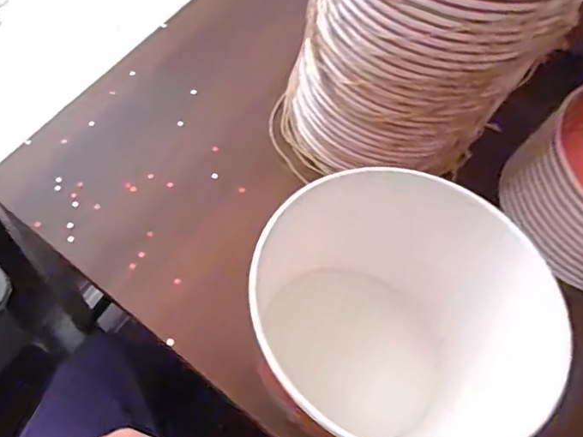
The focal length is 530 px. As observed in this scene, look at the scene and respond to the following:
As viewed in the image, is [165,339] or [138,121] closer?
[165,339]

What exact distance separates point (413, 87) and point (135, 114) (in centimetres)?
26.1

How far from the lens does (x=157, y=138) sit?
0.492 meters

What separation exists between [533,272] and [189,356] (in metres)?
0.236

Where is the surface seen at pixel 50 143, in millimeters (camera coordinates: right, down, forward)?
(-230, -72, 468)

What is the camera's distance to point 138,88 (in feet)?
1.693

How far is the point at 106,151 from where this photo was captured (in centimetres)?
47.6

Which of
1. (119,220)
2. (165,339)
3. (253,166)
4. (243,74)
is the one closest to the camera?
(165,339)

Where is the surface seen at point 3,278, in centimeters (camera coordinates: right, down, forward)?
(-47.8, 10.0, 80.6)

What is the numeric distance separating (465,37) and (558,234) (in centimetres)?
21.1

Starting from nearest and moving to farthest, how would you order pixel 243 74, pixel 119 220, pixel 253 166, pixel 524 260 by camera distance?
pixel 524 260, pixel 119 220, pixel 253 166, pixel 243 74

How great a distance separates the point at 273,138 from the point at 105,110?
16.8 centimetres

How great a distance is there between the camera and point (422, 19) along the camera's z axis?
351 mm

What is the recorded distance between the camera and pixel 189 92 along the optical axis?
52.2 centimetres

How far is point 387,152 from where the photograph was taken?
0.455 meters

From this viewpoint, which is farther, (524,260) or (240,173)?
(240,173)

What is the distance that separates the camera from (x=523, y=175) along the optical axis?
19.31 inches

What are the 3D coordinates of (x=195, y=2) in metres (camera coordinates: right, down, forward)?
(-0.112, -0.246, 0.588)

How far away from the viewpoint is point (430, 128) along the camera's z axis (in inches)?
17.16

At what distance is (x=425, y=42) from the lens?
0.358 metres

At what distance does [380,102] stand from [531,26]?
102 millimetres

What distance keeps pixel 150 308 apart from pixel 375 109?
0.232 m

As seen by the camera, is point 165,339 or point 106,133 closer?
point 165,339
